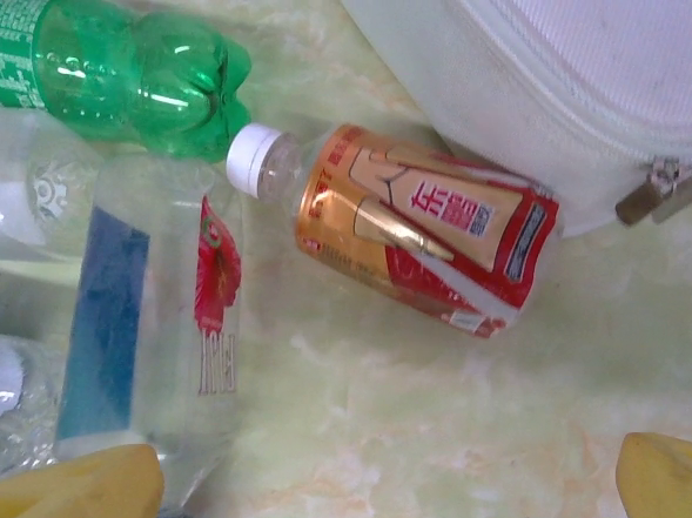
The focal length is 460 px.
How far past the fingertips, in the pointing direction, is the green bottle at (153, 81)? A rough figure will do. 5 inches
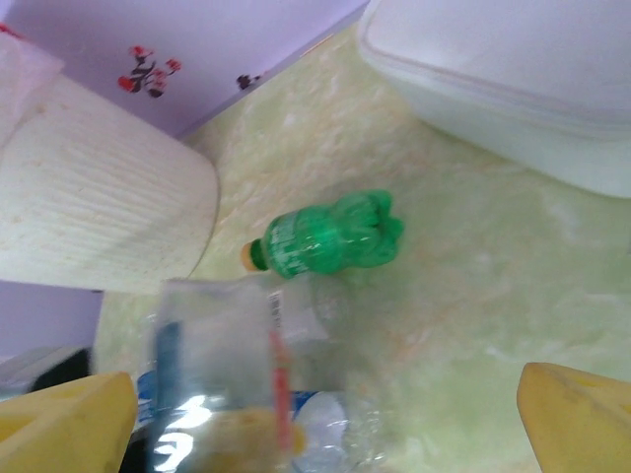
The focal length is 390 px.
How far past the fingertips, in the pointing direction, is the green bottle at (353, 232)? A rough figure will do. 8 inches
